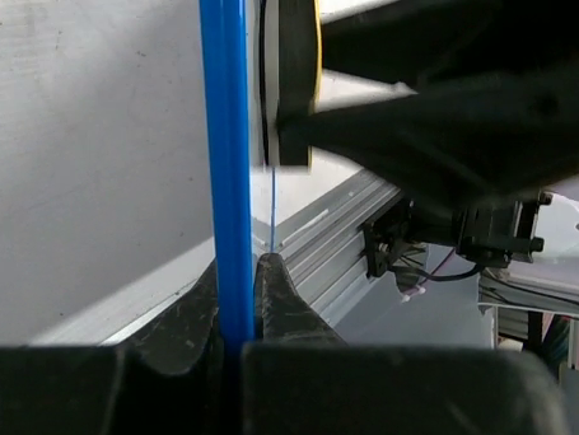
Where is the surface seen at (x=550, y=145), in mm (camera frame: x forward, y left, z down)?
(161, -83, -23)

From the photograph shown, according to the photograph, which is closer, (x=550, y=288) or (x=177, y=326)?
(x=177, y=326)

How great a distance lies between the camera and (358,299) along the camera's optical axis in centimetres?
54.5

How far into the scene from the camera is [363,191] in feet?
1.722

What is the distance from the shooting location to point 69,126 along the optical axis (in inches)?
10.41

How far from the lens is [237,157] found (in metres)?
0.070

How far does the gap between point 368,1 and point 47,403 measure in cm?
51.5

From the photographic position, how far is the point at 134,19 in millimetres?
287

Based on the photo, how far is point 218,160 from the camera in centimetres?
7.1

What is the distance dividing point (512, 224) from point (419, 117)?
39.2cm

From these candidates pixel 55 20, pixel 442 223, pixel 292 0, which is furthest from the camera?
pixel 442 223

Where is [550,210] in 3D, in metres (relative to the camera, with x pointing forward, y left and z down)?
(0.492, -0.253, -0.007)

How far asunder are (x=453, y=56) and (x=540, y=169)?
0.058 m

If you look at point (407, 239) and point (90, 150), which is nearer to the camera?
point (90, 150)

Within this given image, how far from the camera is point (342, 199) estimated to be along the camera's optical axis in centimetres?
49.5

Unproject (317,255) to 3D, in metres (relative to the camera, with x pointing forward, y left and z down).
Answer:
(0.474, -0.026, 0.035)

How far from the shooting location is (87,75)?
269mm

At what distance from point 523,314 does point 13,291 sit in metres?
1.122

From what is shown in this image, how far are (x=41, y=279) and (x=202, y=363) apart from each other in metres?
0.227

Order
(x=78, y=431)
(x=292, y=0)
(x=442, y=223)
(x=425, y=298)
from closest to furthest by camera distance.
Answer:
(x=78, y=431) → (x=292, y=0) → (x=442, y=223) → (x=425, y=298)

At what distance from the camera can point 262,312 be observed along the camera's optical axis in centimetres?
9.6

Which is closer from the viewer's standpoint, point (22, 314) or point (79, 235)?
point (22, 314)

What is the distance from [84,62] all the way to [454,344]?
0.726 meters
